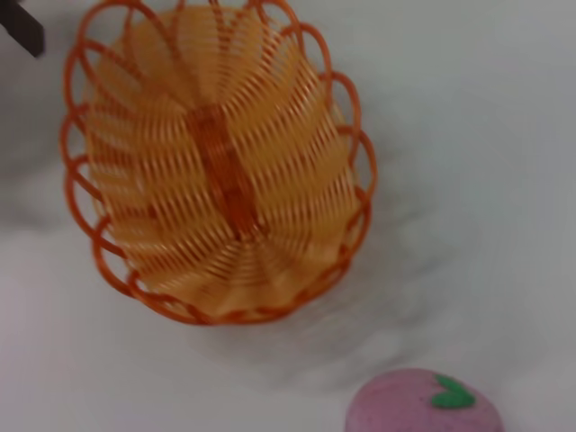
1. Find the difference in distance from the camera, pixel <13, 94> versus pixel <488, 333>. Tell me briefly.
I'd say 65 mm.
2. Camera-to-pixel <13, 108> range? Tell me briefly.
It's about 292 mm away.
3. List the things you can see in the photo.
There is an orange woven basket, a pink rounded object with a green leaf shape, and part of a dark object at the upper left, on a white surface.
4. Which has more distance from the camera: pixel <360, 13> or the point at <220, 172>? Tell me briefly.
Pixel <360, 13>, it's more distant.
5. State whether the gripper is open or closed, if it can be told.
Can't tell from this view
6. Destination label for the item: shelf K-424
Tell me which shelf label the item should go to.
The item should go to shelf K-424.
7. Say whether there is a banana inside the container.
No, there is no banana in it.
8. Give me the depth of pixel <110, 158>. Tell me briefly.
240 mm, roughly.
